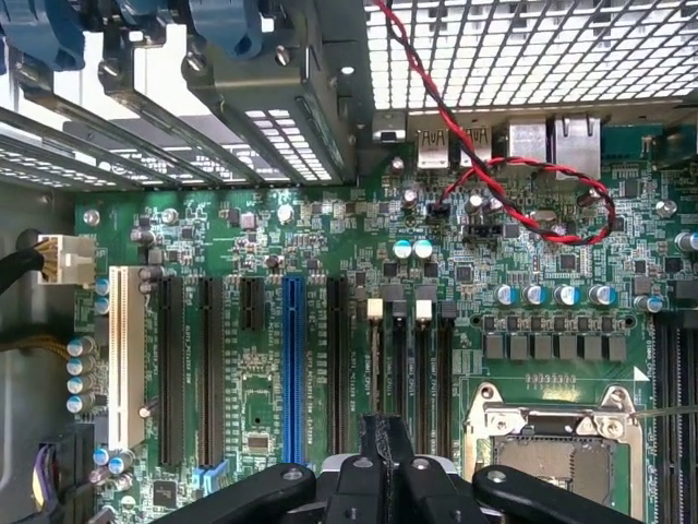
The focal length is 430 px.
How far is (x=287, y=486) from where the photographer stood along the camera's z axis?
0.094m

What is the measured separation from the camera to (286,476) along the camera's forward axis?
0.321 feet

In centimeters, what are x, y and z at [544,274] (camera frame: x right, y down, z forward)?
(8.9, 0.3, 19.3)

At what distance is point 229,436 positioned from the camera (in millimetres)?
208

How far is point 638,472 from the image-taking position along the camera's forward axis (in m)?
0.186

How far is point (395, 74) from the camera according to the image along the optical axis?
0.136 metres

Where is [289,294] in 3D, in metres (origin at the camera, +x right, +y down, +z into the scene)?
(-0.027, 0.012, 0.196)

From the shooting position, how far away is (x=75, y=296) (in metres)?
0.216

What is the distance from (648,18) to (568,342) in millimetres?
126

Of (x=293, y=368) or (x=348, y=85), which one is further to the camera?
(x=293, y=368)

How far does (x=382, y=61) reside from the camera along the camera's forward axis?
0.126 m

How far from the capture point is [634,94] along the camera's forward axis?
5.93 inches

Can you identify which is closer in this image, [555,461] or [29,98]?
[29,98]

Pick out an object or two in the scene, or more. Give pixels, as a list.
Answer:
- red-and-black twisted wire (479, 164)

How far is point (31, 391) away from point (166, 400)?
0.061 meters

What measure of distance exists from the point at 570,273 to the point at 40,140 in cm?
21.3

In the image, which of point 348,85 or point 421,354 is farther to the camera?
point 421,354

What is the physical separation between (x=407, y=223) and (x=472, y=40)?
9.5cm
